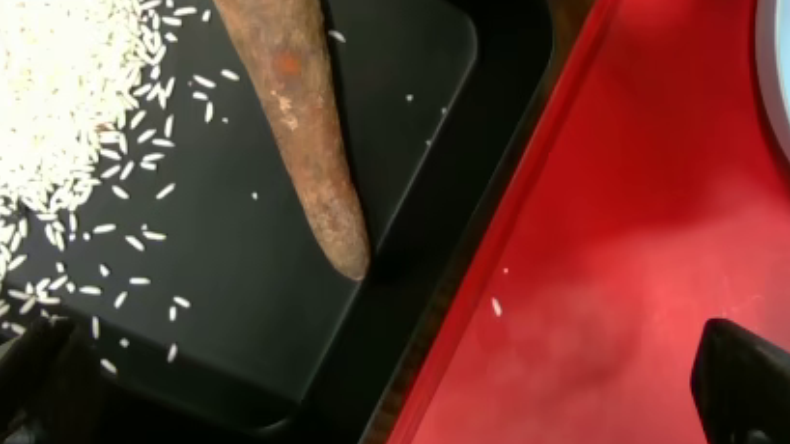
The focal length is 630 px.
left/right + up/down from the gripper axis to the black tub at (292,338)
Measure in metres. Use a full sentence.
To center the black tub at (292,338) on the tool axis, the gripper moves 0.034m left and 0.087m down.
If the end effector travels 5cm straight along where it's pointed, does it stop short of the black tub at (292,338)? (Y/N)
Y
